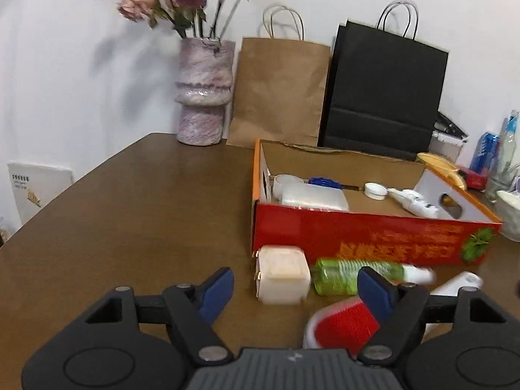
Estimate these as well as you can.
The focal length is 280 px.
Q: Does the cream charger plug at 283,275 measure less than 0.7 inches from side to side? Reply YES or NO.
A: NO
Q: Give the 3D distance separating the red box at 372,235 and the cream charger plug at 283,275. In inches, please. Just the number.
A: 4.3
